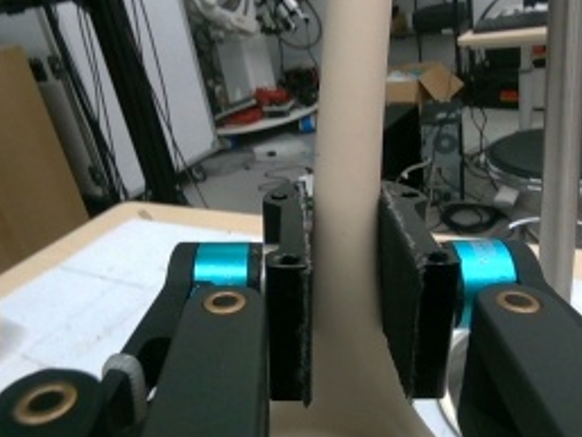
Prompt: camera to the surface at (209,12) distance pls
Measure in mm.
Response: About 2684 millimeters.

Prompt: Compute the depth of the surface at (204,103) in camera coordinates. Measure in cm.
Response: Close to 271.7 centimeters.

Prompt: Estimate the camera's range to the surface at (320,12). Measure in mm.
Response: Its depth is about 3197 millimeters.

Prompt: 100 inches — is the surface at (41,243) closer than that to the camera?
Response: yes

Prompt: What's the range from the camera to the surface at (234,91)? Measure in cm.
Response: It's about 313.6 centimeters away.

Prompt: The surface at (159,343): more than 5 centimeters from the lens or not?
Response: yes

